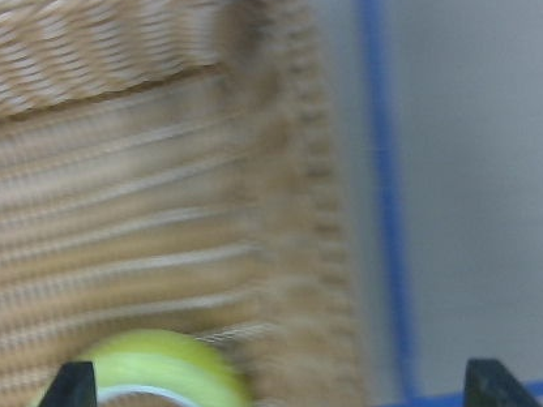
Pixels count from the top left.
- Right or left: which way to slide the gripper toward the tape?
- left
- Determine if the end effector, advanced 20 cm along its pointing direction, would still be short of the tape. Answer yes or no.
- no
